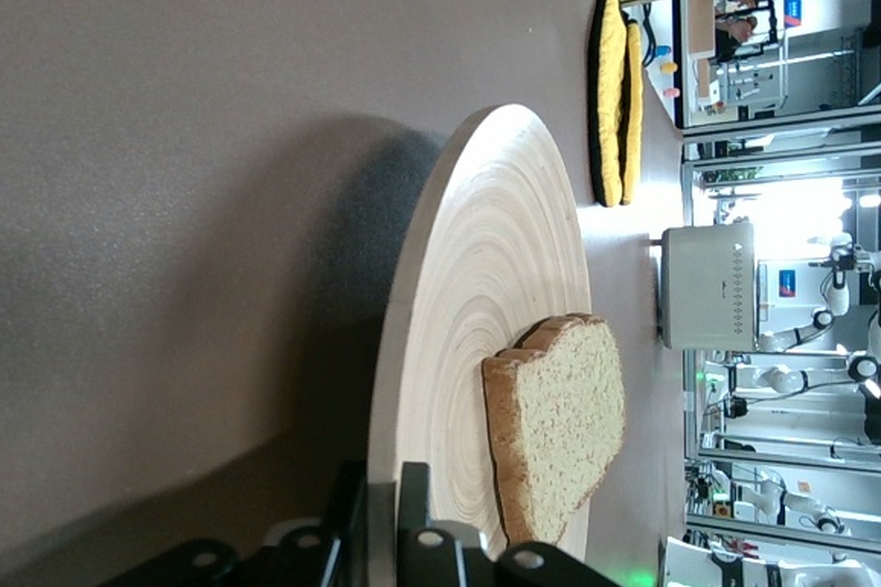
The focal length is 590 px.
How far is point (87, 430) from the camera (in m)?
0.13
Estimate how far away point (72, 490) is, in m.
0.13
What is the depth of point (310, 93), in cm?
20.8
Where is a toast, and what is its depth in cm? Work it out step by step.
Position in the image: (558, 418)
Opposite edges: (545, 319), (568, 525)
Span in the image = √((568 − 545)² + (525 − 319)²) = 207 px
Actual span ≈ 11.8 cm
Distance = focal length × actual span ÷ span in the image = 590 × 11.8 ÷ 207 = 33.6 cm
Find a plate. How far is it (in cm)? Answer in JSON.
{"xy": [462, 275], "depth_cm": 26.3}
